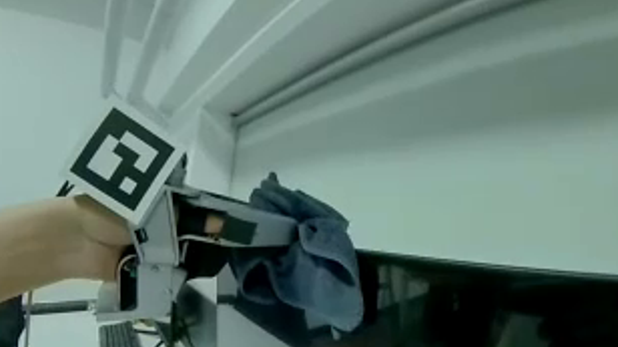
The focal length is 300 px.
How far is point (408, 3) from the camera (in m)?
0.65
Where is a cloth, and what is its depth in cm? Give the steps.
Pixel: (316, 275)
Edge pixels: (291, 303), (324, 204)
Apparent span = √((324 − 291)² + (303 − 204)²) = 104 px
Real span ≈ 9.4 cm
Depth = focal length × real span ÷ apparent span = 300 × 9.4 ÷ 104 = 27.1 cm
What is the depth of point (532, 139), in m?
0.48
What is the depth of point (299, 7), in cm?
79.2
